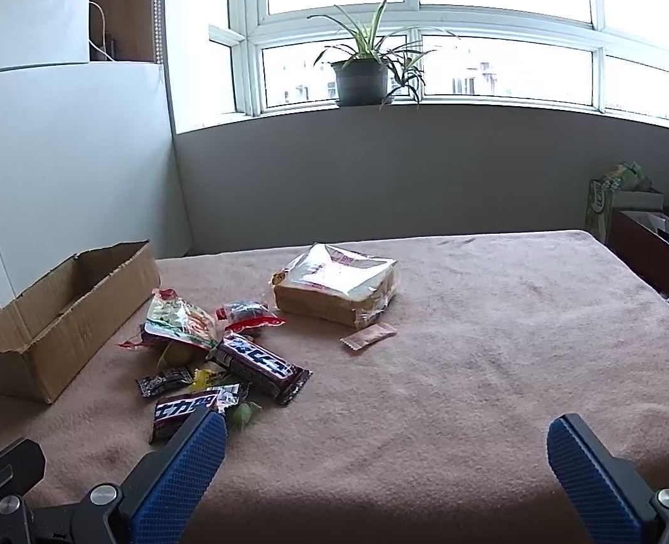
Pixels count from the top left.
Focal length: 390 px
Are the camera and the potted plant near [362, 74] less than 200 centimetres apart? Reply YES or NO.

YES

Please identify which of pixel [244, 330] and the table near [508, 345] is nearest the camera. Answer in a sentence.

The nearer to the camera, of pixel [244, 330] and the table near [508, 345], is the table near [508, 345].

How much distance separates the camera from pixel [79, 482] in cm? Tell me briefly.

Pixel [79, 482] has a depth from the camera of 20.7 centimetres.

